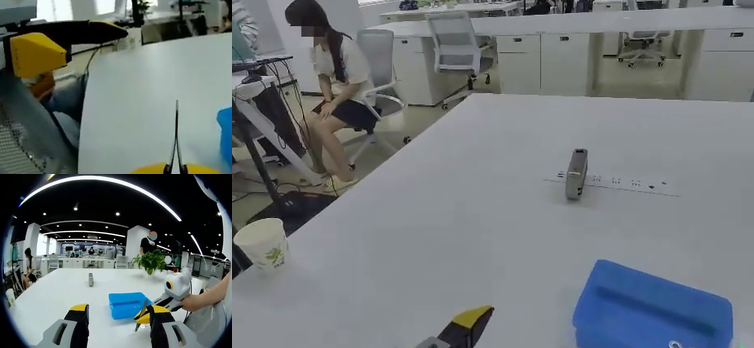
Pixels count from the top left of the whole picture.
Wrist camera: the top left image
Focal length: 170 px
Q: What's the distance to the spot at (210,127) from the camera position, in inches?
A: about 8.0 in
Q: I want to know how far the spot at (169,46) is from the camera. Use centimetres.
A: about 61.4 cm
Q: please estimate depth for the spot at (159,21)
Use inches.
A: about 76.7 in
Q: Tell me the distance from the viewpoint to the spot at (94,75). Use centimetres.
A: about 49.9 cm
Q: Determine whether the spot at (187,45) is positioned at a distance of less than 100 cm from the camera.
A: yes
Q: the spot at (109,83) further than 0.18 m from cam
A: yes
